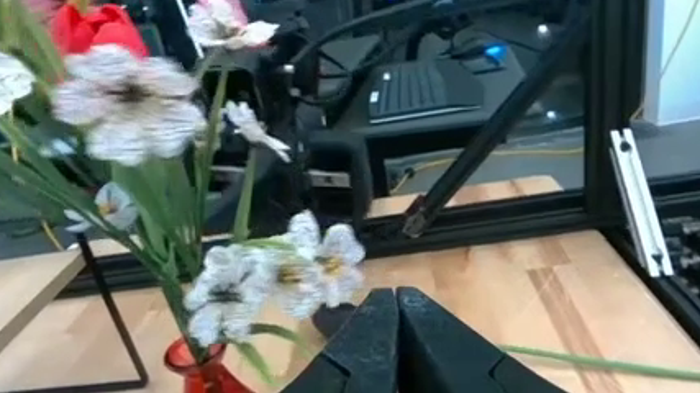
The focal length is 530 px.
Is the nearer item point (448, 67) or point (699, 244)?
point (699, 244)

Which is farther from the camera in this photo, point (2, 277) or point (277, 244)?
point (2, 277)

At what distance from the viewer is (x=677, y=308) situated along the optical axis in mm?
459

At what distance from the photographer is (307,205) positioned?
36.2cm

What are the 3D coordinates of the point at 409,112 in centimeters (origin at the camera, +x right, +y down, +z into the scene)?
(9.9, -14.2, 91.4)

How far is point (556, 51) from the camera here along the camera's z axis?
21.30 inches

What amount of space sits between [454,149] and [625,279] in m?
0.422

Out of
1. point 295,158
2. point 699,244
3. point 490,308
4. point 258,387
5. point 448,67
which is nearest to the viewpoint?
point 295,158

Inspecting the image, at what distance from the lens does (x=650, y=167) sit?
8.322 ft

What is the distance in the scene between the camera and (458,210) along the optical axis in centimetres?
66.4

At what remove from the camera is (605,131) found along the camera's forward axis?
559 mm

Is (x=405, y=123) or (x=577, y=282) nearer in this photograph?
(x=577, y=282)

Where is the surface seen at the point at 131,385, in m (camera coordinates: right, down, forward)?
(-0.206, 0.178, 0.483)

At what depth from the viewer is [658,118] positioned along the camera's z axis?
9.804 ft

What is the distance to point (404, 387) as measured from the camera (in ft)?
0.293

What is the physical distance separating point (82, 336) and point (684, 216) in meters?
0.683

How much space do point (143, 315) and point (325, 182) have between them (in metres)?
0.352

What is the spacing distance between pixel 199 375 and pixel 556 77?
17.59 inches

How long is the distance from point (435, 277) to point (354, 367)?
51.2cm

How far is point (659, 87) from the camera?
2.924 meters

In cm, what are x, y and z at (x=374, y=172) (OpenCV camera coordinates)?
(4.1, -4.0, 91.8)

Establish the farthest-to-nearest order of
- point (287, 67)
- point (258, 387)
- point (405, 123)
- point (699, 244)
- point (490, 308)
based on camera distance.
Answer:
point (405, 123)
point (699, 244)
point (490, 308)
point (258, 387)
point (287, 67)

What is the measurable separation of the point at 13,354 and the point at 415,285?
451 millimetres
